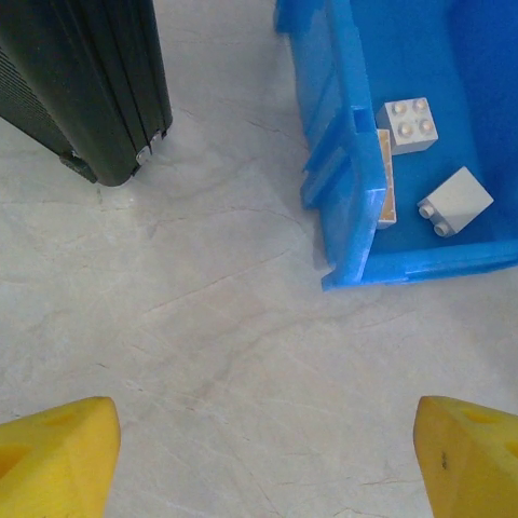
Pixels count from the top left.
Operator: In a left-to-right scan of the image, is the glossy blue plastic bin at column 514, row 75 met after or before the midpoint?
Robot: After.
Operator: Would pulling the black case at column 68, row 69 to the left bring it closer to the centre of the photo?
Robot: No.
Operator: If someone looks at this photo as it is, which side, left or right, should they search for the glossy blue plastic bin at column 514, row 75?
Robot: Right.
